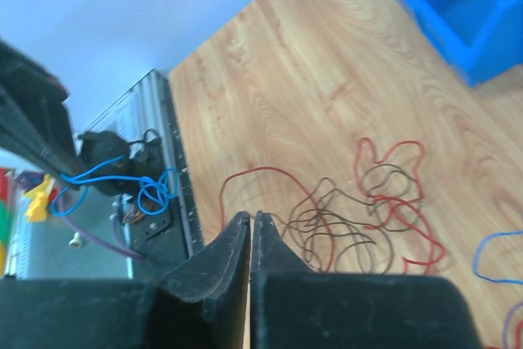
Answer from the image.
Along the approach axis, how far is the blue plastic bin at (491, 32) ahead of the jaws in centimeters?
21.0
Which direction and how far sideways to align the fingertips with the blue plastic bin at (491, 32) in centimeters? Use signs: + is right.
20.9
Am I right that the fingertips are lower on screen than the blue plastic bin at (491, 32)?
yes
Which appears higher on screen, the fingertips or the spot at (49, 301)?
the fingertips
